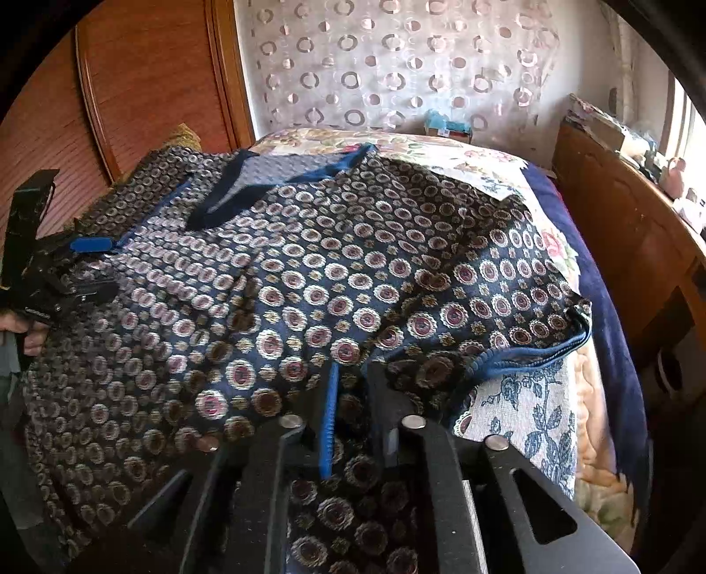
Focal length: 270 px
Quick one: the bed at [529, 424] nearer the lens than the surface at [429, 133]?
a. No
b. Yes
b.
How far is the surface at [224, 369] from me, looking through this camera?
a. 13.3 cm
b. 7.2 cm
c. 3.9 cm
a.
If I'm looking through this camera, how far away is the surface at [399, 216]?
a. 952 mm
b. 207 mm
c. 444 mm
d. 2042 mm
b.
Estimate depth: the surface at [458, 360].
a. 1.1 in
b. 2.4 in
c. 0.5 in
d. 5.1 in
d.
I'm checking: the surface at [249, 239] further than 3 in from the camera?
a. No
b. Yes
b.
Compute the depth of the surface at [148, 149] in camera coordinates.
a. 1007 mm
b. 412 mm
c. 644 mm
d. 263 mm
c.
